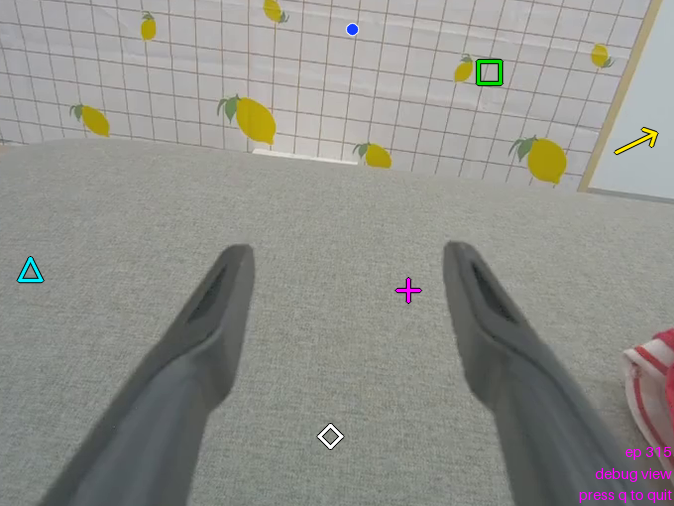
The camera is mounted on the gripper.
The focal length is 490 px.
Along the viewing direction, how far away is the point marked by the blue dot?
~0.850 metres
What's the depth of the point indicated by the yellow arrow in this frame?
~1.088 metres
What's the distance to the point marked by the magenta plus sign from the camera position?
~0.304 metres
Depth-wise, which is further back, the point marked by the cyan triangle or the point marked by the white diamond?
the point marked by the cyan triangle
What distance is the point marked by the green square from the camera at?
~0.876 metres
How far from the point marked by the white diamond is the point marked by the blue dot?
~0.796 metres
